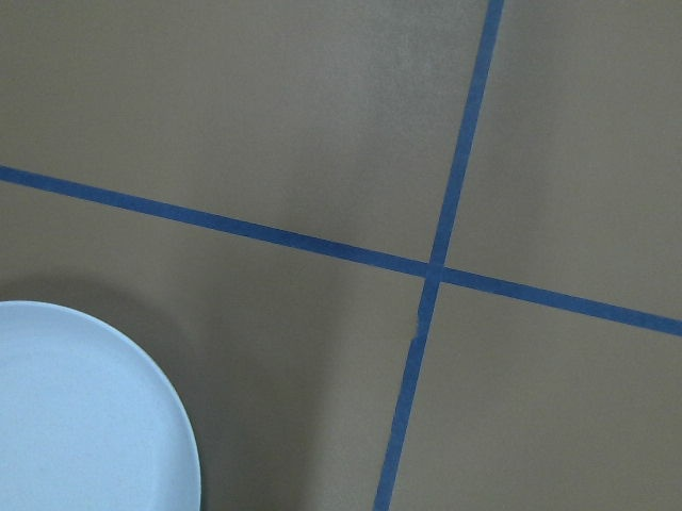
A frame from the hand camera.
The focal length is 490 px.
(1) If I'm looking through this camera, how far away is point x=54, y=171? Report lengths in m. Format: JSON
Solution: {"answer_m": 0.334}
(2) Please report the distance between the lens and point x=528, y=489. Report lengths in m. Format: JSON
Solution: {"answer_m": 0.314}
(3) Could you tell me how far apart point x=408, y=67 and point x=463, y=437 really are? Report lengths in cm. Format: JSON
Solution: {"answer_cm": 24.5}
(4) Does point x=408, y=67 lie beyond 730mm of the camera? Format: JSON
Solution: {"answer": false}
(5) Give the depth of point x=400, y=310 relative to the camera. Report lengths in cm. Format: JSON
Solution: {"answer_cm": 32.2}
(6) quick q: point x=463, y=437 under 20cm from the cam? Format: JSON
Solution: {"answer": false}
